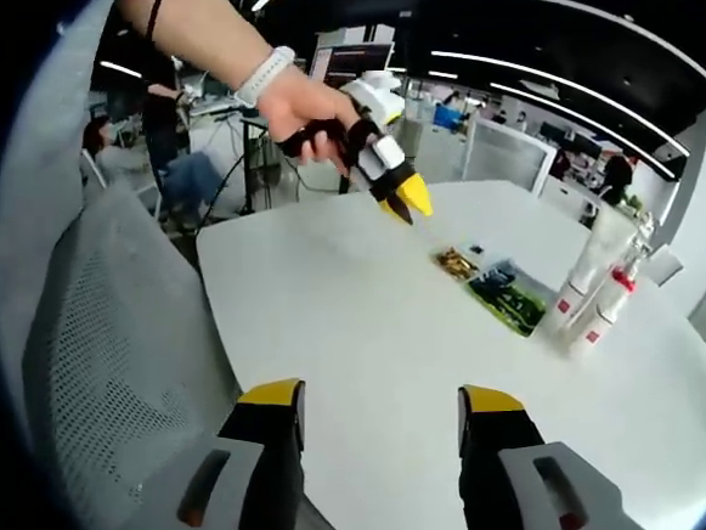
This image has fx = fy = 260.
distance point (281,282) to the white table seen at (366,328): 117mm
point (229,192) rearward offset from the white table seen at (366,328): 1256mm
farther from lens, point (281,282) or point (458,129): Point (458,129)
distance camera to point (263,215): 423mm
